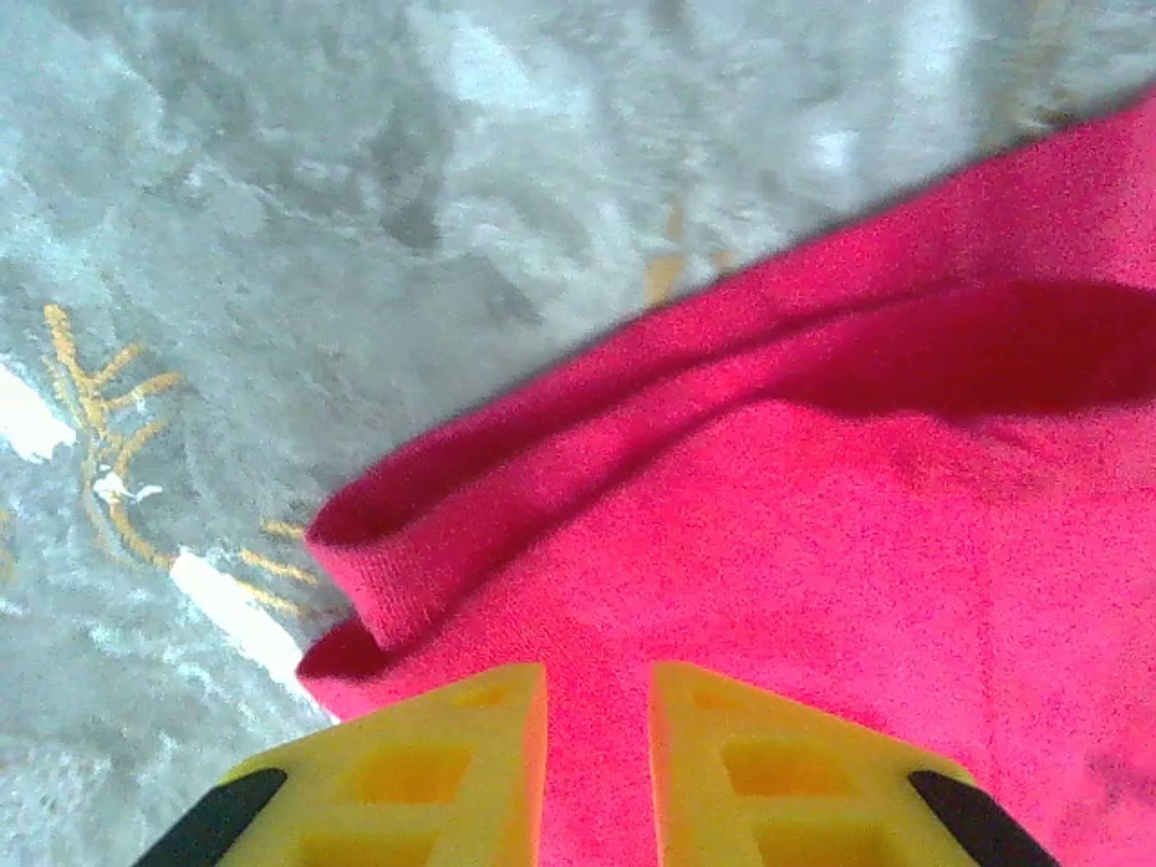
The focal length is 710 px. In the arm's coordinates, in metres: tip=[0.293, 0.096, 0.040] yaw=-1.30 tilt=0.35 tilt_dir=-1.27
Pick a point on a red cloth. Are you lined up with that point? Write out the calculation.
Red cloth: at (867, 542)
Where the gripper would land: (544, 592)
Gap right in the picture ≈ 0.062 m
Gap up in the picture ≈ -0.004 m
Picture right, in the arm's axes = (cos(yaw), sin(yaw)) = (cos(-1.30), sin(-1.30)) = (0.267, -0.964)
Picture up, in the arm's axes = (-sin(yaw), cos(yaw)) = (0.964, 0.267)
Move = gap right × picture right + gap up × picture up = 0.062 × (0.267, -0.964) + (-0.004) × (0.964, 0.267) = (0.013, -0.061) m
Target = tip + move = (0.293, 0.096) + (0.013, -0.061) = (0.306, 0.035) m
Length of the move = √(0.013² + (-0.061)²) = 0.062 m
Lined up (within 0.02 m)? 0.062 ≥ 0.02, so no
